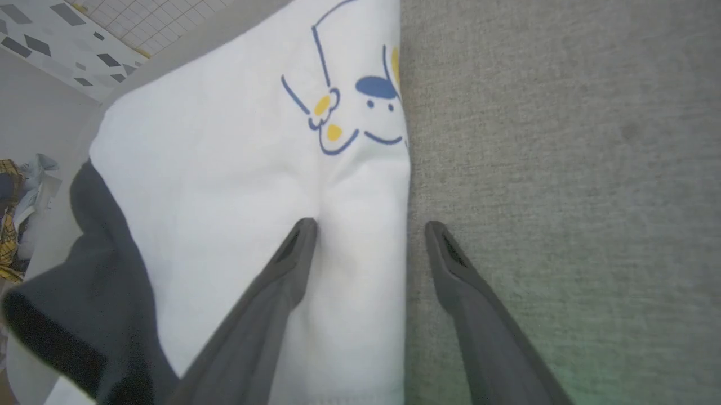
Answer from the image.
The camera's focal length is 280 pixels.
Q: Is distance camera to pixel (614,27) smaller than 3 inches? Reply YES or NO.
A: NO
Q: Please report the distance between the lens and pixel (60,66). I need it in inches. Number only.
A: 42.9
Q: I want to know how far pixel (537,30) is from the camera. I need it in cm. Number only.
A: 10.3
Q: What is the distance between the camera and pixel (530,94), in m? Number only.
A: 0.099
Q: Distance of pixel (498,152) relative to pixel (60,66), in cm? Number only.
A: 174.0
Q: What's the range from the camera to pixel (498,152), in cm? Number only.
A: 9.8
